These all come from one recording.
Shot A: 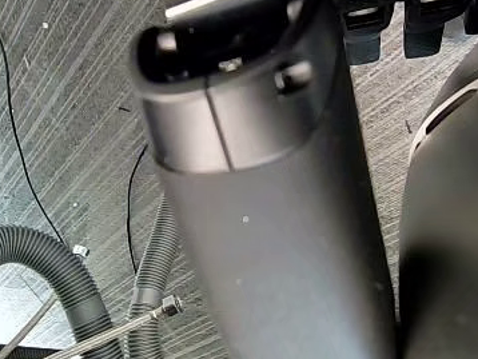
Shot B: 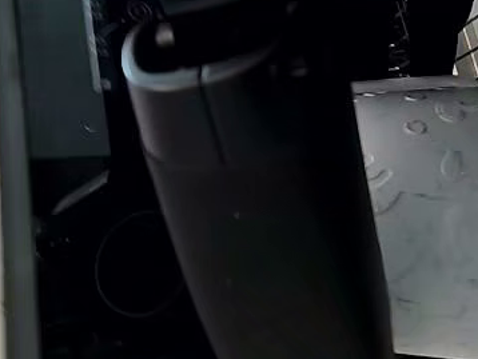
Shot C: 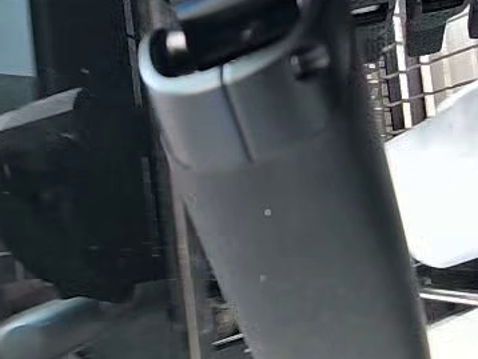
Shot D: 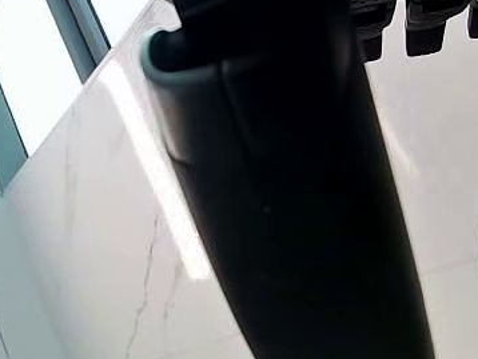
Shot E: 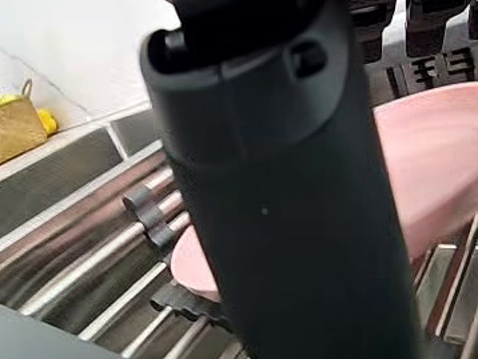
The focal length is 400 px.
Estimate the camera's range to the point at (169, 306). Maybe 218 millimeters.
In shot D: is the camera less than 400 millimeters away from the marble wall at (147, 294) No.
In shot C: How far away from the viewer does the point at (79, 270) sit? About 208 millimeters from the camera.
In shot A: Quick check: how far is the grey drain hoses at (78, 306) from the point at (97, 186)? 479 millimeters
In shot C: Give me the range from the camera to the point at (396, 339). Estimated at 63 millimeters.
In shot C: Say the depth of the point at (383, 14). Roughly 112 millimeters from the viewpoint.
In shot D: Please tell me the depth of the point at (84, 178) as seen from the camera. It's about 961 millimeters away.
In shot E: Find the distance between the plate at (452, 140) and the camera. It's about 236 millimeters away.
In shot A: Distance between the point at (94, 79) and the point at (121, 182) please 223 millimeters
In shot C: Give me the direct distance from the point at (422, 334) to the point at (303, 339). It comes to 20 millimeters.
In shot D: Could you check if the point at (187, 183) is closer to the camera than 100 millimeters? Yes.
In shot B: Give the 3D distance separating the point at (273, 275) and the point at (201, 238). 12 millimeters
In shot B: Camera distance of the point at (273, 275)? Estimated at 58 millimeters.
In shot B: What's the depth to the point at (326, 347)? The depth is 61 millimeters.
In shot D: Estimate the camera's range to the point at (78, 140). Depth: 962 millimeters.
